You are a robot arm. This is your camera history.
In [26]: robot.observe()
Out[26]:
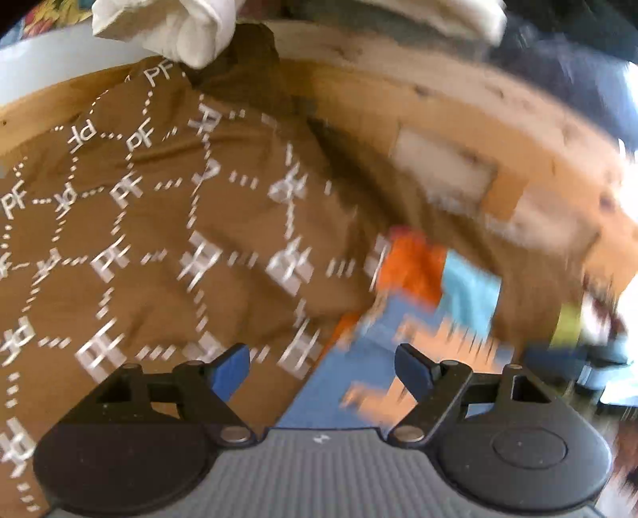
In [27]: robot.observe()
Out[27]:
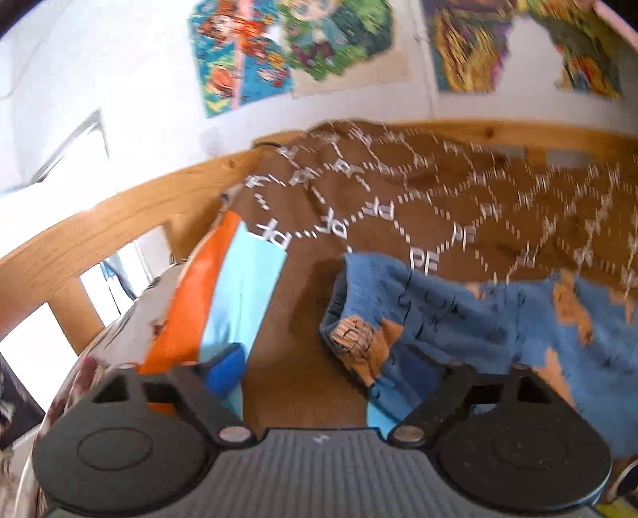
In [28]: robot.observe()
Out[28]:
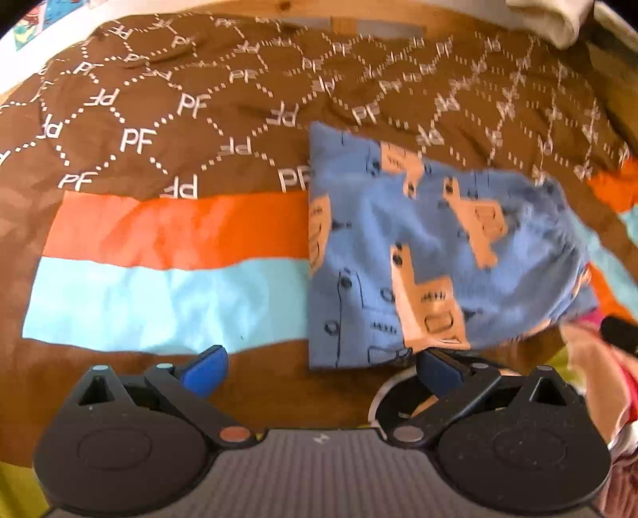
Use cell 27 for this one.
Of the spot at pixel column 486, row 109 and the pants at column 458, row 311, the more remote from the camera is the spot at pixel column 486, row 109.
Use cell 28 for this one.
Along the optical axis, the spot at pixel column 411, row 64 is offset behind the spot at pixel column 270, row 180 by 14 cm.
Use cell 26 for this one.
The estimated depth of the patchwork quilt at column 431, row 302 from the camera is 20 cm.
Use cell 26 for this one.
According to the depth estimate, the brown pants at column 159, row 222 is 18 cm from the camera.
